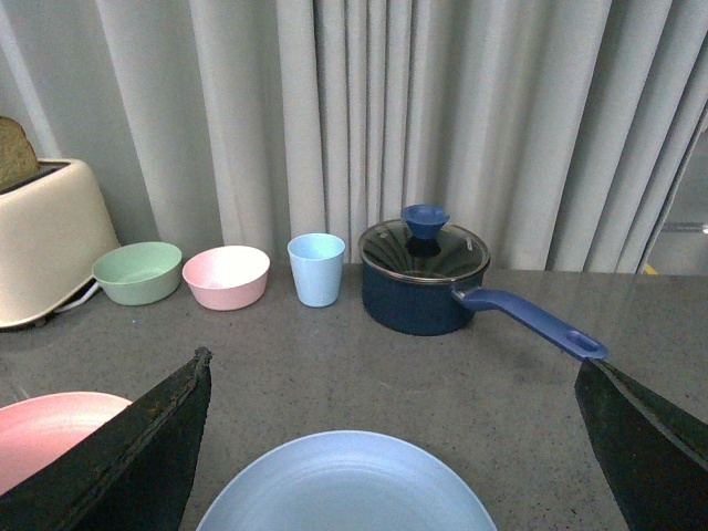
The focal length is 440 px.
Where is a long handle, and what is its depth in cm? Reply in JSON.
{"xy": [480, 299], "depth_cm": 47.3}
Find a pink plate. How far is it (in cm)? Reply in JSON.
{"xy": [40, 426], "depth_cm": 39.6}
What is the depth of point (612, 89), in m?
0.550
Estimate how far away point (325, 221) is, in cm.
67.5
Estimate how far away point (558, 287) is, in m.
0.660
